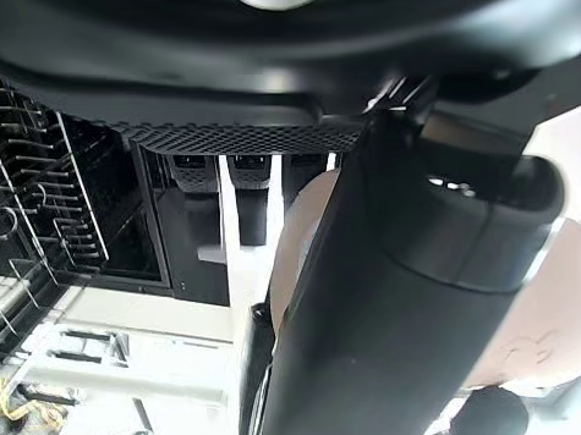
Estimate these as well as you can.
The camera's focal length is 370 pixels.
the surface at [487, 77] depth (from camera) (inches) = 2
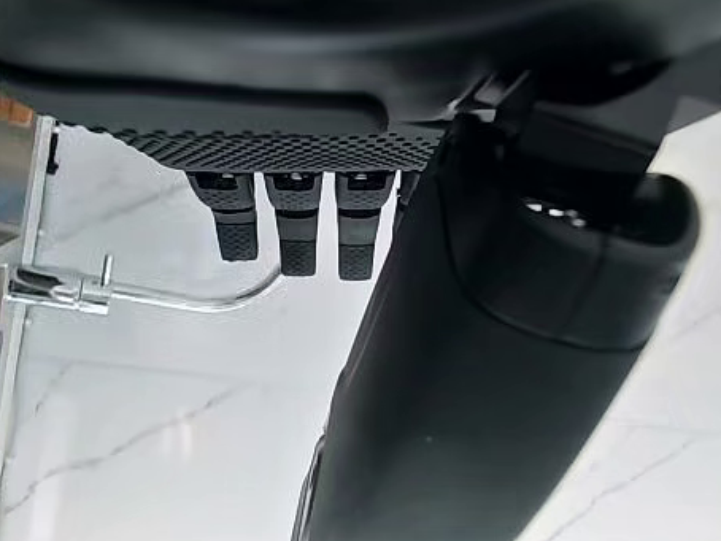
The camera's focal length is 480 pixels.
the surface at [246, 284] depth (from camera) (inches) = 28
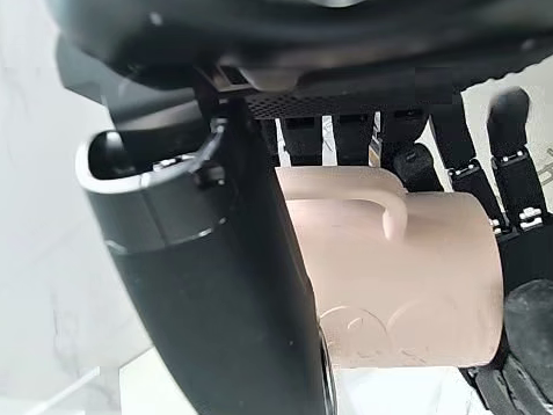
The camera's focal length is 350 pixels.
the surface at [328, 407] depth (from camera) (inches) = 4
